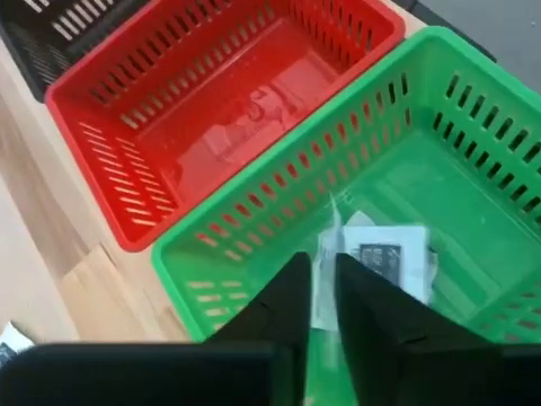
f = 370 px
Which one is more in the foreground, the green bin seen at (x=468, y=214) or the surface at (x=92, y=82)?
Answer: The green bin seen at (x=468, y=214).
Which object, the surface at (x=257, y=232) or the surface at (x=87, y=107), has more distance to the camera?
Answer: The surface at (x=87, y=107).
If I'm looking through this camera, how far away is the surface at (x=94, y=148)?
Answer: Approx. 19.3 cm.
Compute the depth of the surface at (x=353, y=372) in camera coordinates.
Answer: Approx. 8.4 cm.
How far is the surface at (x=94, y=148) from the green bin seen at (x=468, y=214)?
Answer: Approx. 18.9 cm.
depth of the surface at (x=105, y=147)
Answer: Approx. 20.3 cm.
